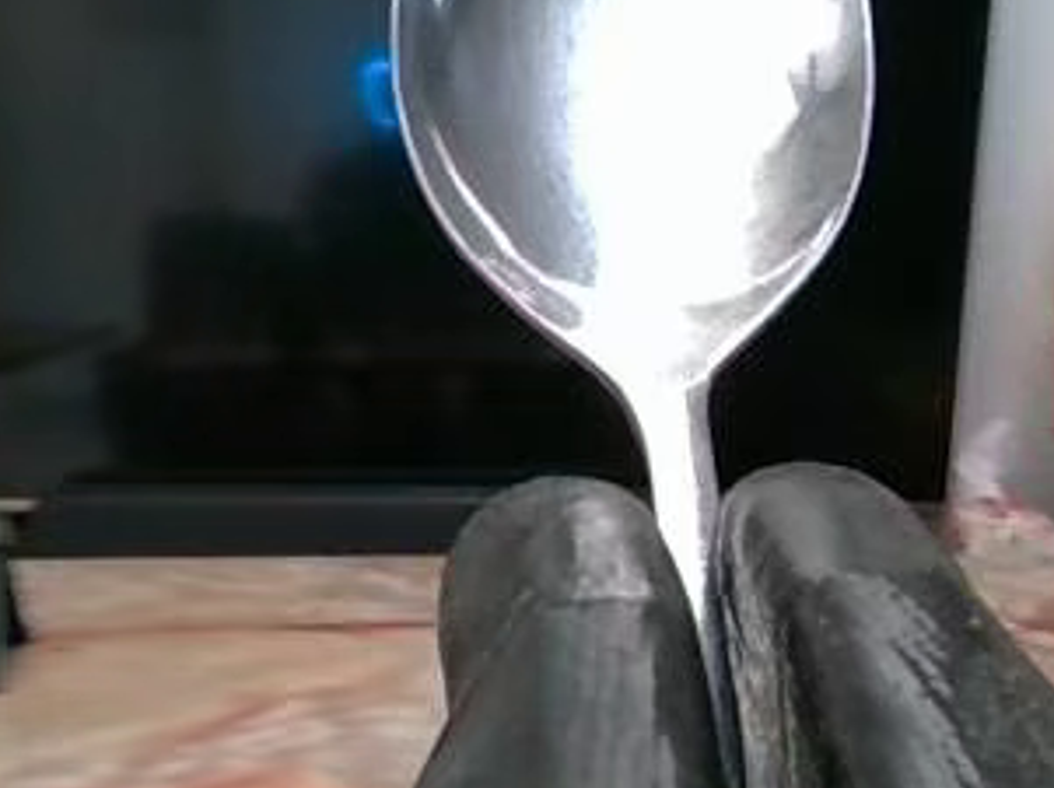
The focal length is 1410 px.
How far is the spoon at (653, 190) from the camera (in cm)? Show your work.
Real size ≈ 3.6 cm
Endpoints: (425, 190), (856, 190)
Size in the image = 856 − 425 = 431 px
Depth = focal length × real size / size in the image = 1410 × 3.6 / 431 = 11.8 cm
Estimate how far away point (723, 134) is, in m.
0.116
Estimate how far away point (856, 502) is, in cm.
9.1
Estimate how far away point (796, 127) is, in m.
0.117
